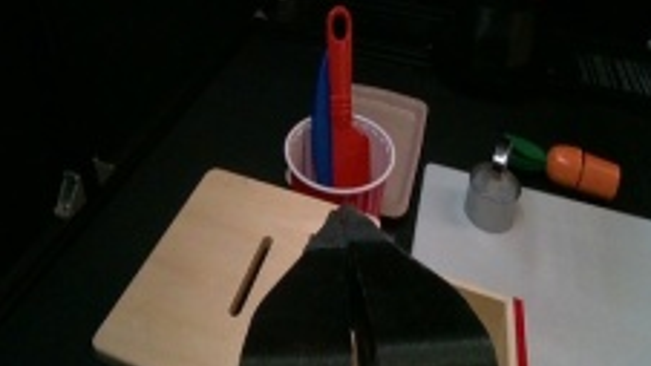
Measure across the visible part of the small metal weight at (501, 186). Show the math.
Real size ≈ 4.6 cm
Edges: (469, 180), (520, 190)
Apparent size = √((520 - 469)² + (190 - 180)²) = 52 px
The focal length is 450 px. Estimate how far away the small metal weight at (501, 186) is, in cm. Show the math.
Distance from the camera = focal length × real size / apparent size = 450 × 4.6 / 52 = 39.8 cm
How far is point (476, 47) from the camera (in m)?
0.588
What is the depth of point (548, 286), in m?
0.394
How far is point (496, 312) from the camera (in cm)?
28.1
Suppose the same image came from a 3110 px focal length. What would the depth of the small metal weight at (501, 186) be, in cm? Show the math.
Distance from the camera = focal length × real size / apparent size = 3110 × 4.6 / 52 = 275.1 cm
